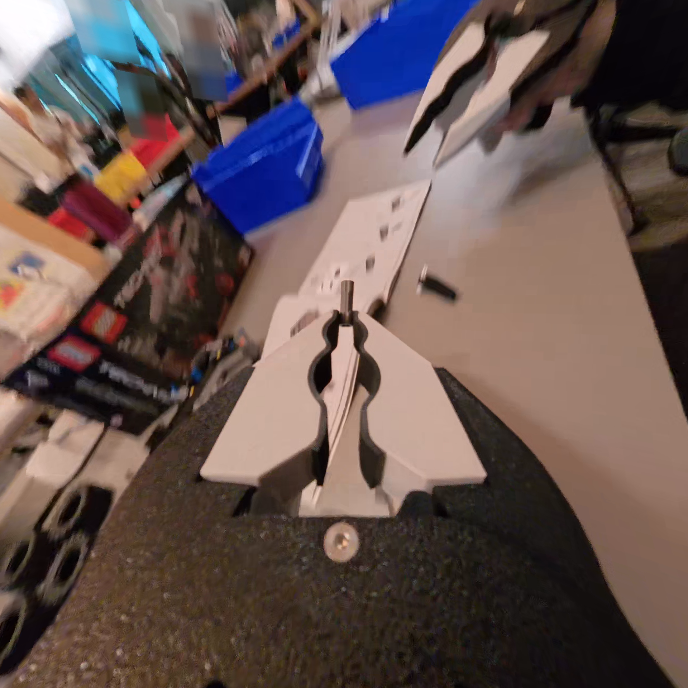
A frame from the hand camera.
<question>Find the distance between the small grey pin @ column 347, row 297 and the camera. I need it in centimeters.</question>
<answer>15.0</answer>
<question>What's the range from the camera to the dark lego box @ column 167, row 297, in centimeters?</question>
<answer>34.8</answer>
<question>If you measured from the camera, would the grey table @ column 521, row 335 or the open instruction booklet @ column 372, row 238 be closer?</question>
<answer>grey table</answer>
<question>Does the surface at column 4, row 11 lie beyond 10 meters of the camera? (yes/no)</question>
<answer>No.</answer>
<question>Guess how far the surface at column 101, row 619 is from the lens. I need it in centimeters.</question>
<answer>4.3</answer>
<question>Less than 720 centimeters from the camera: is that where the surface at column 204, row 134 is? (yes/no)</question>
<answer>Yes.</answer>
